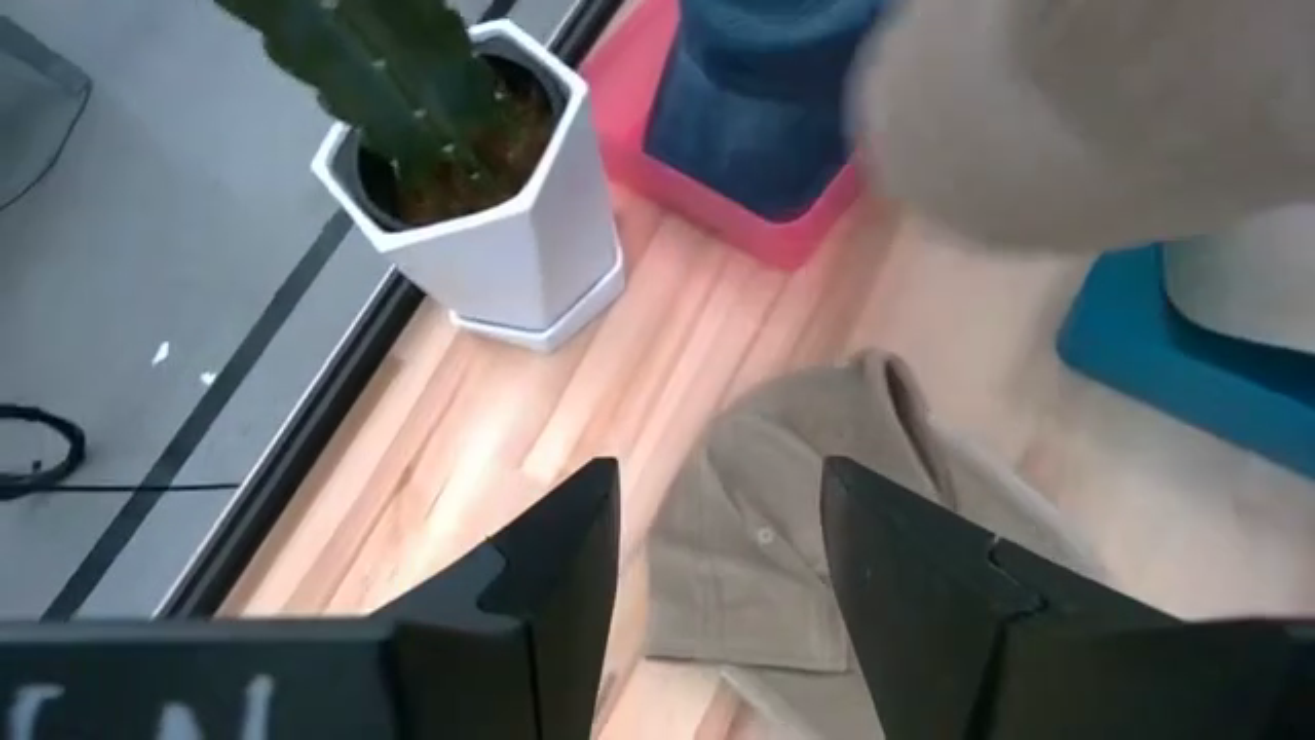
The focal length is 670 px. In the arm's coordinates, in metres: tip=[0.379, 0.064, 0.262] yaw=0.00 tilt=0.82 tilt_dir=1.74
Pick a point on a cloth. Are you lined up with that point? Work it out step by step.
Cloth: pixel (746, 613)
Where the gripper would land if it went straight down: (774, 630)
Error right in the image ≈ -0.013 m
Error up in the image ≈ 0.008 m
Image right, in the arm's axes = (cos(yaw), sin(yaw)) = (cos(0.00), sin(0.00)) = (1.000, 0.000)
Image up, in the arm's axes = (-sin(yaw), cos(yaw)) = (0.000, 1.000)
Move = error right × image right + error up × image up = -0.013 × (1.000, 0.000) + 0.008 × (0.000, 1.000) = (-0.013, 0.008) m
Goal = tip + move = (0.379, 0.064) + (-0.013, 0.008) = (0.366, 0.072) m
Length of the move = √((-0.013)² + 0.008²) = 0.015 m
Lined up (within 0.02 m)? 0.015 < 0.02, so yes
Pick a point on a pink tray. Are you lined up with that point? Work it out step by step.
Pink tray: pixel (623, 68)
Where the gripper would land if it went straight down: (774, 630)
Error right in the image ≈ -0.074 m
Error up in the image ≈ 0.357 m
Image right, in the arm's axes = (cos(yaw), sin(yaw)) = (cos(0.00), sin(0.00)) = (1.000, 0.000)
Image up, in the arm's axes = (-sin(yaw), cos(yaw)) = (0.000, 1.000)
Move = error right × image right + error up × image up = -0.074 × (1.000, 0.000) + 0.357 × (0.000, 1.000) = (-0.074, 0.357) m
Goal = tip + move = (0.379, 0.064) + (-0.074, 0.357) = (0.305, 0.421) m
Length of the move = √((-0.074)² + 0.357²) = 0.365 m
Lined up (within 0.02 m)? 0.365 ≥ 0.02, so no
